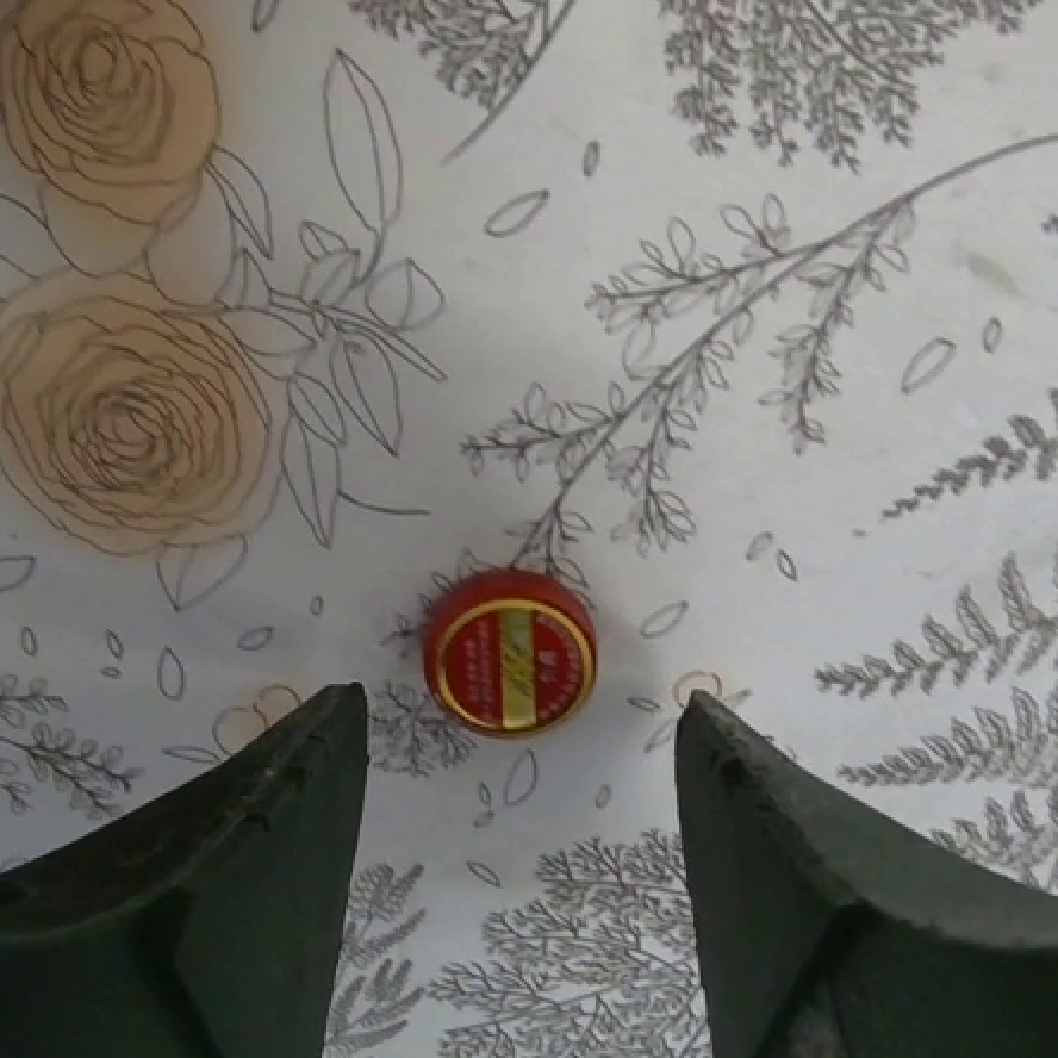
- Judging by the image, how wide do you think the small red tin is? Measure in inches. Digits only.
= 1.0
